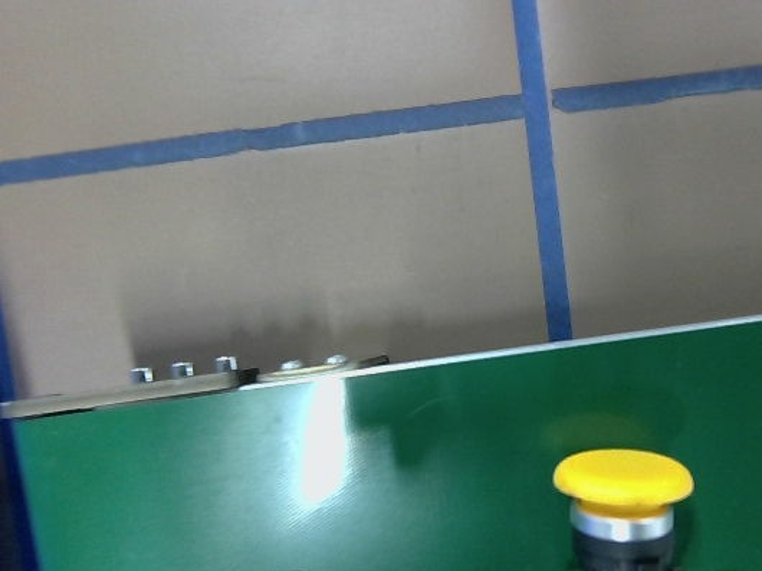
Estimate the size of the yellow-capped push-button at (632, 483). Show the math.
Physical size ≈ 4.1 cm
Opposite edges: (553, 479), (691, 487)
Size in pixels = √((691 - 553)² + (487 - 479)²) = 138 px
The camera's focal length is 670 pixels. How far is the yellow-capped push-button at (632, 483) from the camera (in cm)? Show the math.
Distance from the camera = focal length × physical size / size in pixels = 670 × 4.1 / 138 = 19.9 cm
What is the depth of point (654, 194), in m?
0.277
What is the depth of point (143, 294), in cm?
28.3
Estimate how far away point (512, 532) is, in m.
0.215
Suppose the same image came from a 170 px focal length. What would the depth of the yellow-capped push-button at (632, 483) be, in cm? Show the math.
Distance from the camera = focal length × physical size / size in pixels = 170 × 4.1 / 138 = 5.1 cm
